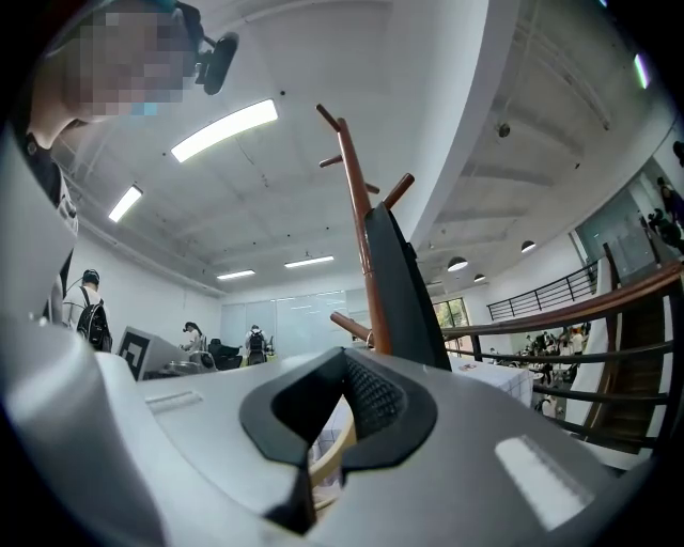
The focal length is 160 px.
Prompt: what is distance of the coat rack at (358, 224) to the camera
Answer in meters. No need to be exact.
Response: 0.2 m

Prompt: If you measured straight from the point at (323, 315) to the point at (395, 243) with a ruler, what would you get (meters)? No need to be exact.
Response: 4.4 m

Prompt: Which is farther from the spot the photo was taken from, the point at (348, 323) or the point at (395, 243)?
Response: the point at (348, 323)

Prompt: what is distance of the point at (245, 327) to the camera
Answer in meters. No need to be exact.
Response: 4.3 m

